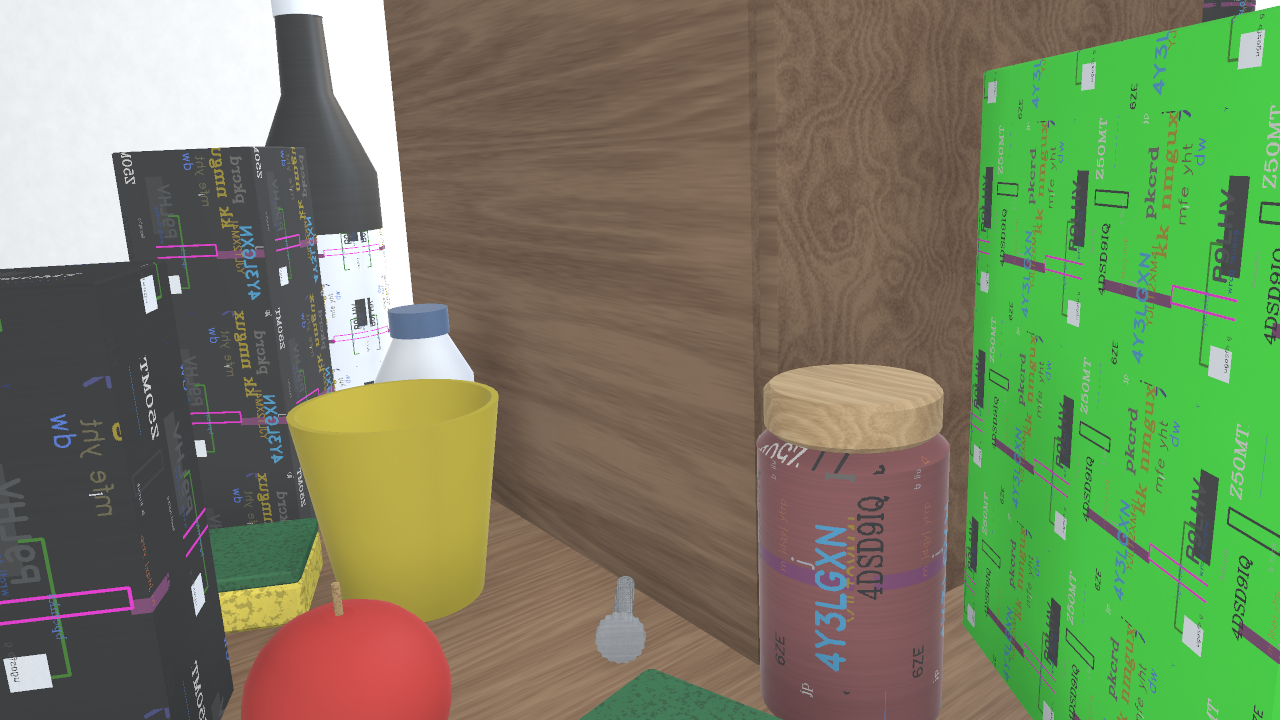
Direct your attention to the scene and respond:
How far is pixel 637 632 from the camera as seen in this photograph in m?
0.349

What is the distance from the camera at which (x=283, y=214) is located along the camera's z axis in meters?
0.479

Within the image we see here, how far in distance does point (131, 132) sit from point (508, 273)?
332.8cm

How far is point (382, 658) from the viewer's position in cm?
26.7

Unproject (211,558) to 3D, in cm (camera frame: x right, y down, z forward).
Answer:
(-15.5, 7.2, 33.1)

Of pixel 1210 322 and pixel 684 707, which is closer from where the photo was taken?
pixel 1210 322

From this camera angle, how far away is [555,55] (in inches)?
15.53

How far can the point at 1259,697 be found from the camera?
193mm

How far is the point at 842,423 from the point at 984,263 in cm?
10.3

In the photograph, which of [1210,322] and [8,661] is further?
[8,661]

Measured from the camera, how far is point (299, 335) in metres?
0.494

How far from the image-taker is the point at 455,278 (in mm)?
521

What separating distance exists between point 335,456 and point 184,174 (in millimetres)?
187

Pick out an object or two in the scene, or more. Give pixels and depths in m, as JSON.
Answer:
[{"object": "cup", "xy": [402, 488], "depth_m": 0.366}, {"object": "bolt", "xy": [621, 627], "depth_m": 0.348}]

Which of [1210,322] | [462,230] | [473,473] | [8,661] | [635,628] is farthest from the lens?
[462,230]

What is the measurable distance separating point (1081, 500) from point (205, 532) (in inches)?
11.45

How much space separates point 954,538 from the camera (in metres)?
0.393

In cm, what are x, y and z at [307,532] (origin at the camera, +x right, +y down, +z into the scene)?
(-15.5, 8.1, 42.6)
